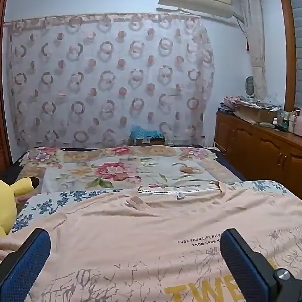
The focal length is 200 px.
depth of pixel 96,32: 175 cm
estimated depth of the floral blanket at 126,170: 119 cm
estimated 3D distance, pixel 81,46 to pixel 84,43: 5 cm
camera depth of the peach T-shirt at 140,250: 27 cm
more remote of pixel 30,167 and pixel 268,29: pixel 268,29
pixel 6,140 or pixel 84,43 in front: pixel 6,140
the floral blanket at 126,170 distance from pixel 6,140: 81 cm
